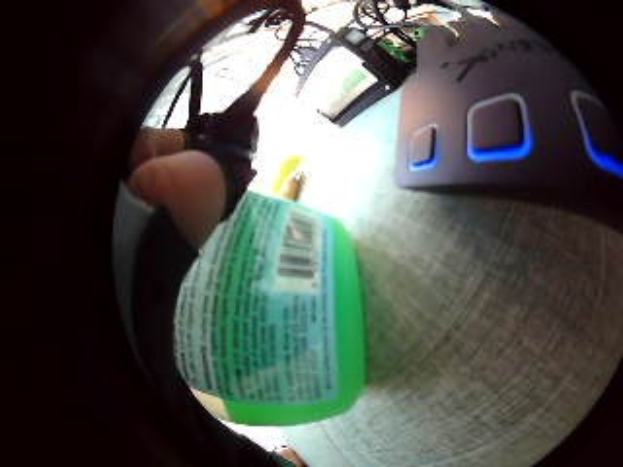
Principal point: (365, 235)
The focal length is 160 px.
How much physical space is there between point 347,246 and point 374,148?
0.077m

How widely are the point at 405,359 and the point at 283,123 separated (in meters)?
0.886

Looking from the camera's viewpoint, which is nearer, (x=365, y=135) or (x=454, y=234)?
(x=454, y=234)

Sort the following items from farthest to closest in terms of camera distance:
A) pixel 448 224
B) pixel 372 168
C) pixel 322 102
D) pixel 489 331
1. pixel 322 102
2. pixel 372 168
3. pixel 448 224
4. pixel 489 331

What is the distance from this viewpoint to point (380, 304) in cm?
6.5

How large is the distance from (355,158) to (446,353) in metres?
0.142

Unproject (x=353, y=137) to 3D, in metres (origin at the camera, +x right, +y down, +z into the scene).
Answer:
(-0.013, -0.107, 0.153)

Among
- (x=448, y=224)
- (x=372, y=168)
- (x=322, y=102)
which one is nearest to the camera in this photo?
(x=448, y=224)

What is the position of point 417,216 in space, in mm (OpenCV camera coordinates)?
(22, -8, 66)

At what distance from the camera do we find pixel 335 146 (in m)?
0.185

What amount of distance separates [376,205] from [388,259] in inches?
1.29

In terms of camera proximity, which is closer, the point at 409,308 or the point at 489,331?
the point at 489,331

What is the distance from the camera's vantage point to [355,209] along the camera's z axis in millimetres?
101

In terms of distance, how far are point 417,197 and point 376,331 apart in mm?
62

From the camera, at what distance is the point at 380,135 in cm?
11.1

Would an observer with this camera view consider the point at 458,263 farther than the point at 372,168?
No

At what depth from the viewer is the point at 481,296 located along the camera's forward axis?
1.51 inches

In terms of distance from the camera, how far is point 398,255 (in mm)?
67

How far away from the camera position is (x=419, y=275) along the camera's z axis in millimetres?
57

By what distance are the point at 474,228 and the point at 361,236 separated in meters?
0.058

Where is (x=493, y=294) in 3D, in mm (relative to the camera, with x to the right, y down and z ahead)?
(39, 18, 36)

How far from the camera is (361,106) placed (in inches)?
6.55

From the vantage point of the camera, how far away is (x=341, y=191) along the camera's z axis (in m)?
0.123
